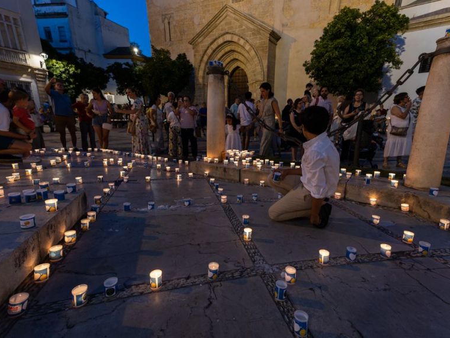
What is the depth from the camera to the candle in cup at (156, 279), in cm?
175.6
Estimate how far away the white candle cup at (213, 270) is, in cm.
190.5
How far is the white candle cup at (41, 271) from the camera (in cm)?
182.8
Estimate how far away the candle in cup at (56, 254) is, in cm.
209.2
